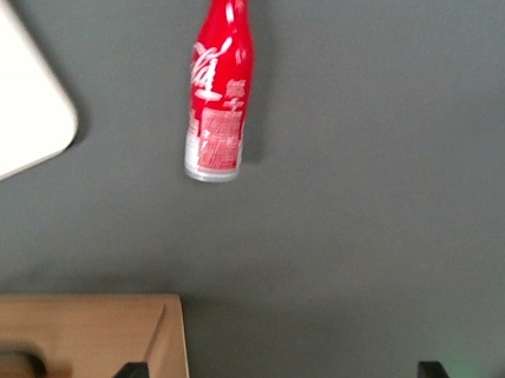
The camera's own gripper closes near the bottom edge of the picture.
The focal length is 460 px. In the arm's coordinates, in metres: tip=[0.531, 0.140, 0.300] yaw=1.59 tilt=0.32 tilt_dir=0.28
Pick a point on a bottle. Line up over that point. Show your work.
Bottle: pixel (222, 55)
Where the gripper would land: (269, 133)
Offset right in the picture ≈ -0.033 m
Offset up in the picture ≈ 0.078 m
Picture right, in the arm's axes = (cos(yaw), sin(yaw)) = (cos(1.59), sin(1.59)) = (-0.019, 1.000)
Picture up, in the arm's axes = (-sin(yaw), cos(yaw)) = (-1.000, -0.019)
Move = offset right × picture right + offset up × picture up = -0.033 × (-0.019, 1.000) + 0.078 × (-1.000, -0.019) = (-0.077, -0.034) m
New position = tip + move = (0.531, 0.140) + (-0.077, -0.034) = (0.454, 0.106) m
Distance to move = √((-0.077)² + (-0.034)²) = 0.084 m
Lined up before the move (within 0.02 m)? 0.084 ≥ 0.02, so no
